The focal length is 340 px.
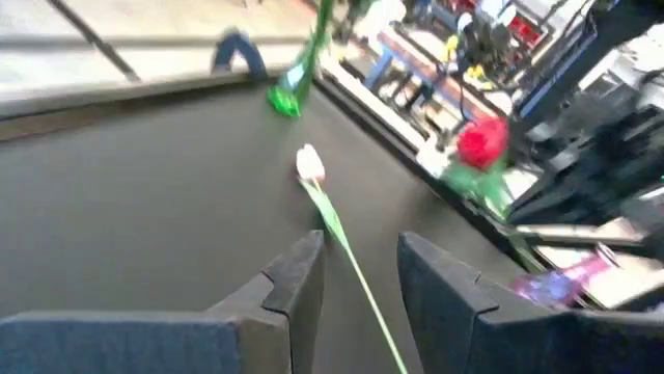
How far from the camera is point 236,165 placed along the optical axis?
0.395 metres

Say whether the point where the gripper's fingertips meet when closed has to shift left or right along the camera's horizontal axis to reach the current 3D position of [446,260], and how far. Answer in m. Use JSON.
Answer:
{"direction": "right", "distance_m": 0.017}

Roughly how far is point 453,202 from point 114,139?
1.721 feet

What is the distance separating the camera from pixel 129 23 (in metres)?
2.057

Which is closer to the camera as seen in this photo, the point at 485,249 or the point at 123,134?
the point at 123,134

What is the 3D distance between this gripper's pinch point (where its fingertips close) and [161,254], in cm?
23.0

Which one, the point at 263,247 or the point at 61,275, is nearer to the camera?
the point at 61,275

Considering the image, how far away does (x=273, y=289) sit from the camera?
6.6 centimetres

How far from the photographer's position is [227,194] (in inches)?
14.08

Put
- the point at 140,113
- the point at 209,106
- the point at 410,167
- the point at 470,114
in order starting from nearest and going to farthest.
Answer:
1. the point at 140,113
2. the point at 209,106
3. the point at 410,167
4. the point at 470,114

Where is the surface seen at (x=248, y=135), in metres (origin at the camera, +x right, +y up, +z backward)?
(-0.113, 0.072, -0.444)

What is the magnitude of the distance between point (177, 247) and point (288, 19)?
3962 mm

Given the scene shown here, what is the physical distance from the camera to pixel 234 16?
9.847 ft

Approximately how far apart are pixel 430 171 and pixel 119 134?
1.593 feet

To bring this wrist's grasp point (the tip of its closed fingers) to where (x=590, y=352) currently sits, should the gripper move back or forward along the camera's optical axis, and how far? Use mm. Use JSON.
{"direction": "back", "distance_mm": 73}

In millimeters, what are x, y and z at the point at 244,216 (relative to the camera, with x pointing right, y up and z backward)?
(-93, -28, -350)

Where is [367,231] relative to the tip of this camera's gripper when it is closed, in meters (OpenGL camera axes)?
(0.034, -0.035, -0.330)

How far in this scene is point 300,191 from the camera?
0.424 m

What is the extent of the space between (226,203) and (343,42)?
3.954 meters

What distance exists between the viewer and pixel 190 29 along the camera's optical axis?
2.399 m

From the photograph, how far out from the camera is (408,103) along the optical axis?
2784 millimetres

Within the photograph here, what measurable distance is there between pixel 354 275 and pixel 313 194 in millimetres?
108

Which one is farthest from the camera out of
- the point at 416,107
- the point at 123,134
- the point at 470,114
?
the point at 416,107

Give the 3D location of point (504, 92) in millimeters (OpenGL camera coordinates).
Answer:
(880, 499, -1724)

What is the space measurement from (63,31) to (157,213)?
2024 millimetres

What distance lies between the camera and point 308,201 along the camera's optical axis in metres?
0.419

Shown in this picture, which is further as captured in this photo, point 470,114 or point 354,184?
point 470,114
